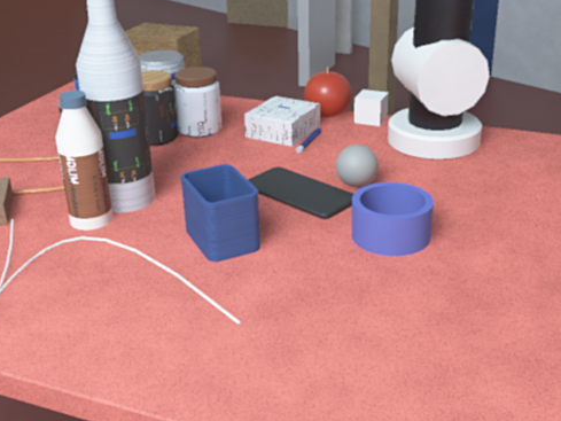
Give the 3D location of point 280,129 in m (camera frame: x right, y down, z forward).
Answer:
(0.000, -0.122, 1.158)

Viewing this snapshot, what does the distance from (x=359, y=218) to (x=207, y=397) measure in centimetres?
29.7

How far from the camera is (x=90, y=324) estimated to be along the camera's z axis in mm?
775

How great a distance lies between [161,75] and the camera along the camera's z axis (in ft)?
3.788

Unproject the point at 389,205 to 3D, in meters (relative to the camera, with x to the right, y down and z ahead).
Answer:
(0.133, -0.006, 0.939)

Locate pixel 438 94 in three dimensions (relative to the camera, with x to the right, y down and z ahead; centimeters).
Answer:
(21.9, -16.0, 106.4)

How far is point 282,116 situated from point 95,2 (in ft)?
1.204

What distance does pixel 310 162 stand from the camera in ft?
3.639

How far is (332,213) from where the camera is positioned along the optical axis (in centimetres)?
95.5

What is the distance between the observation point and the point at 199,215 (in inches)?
34.19

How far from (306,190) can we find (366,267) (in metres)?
0.188

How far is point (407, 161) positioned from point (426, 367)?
18.03 inches

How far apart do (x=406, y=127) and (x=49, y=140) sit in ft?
1.807

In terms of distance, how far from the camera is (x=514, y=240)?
2.948 ft

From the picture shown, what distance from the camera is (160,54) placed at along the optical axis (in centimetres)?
122.5

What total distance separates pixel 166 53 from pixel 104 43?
33.8 centimetres

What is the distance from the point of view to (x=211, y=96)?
1.175 meters

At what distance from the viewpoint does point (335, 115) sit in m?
1.250
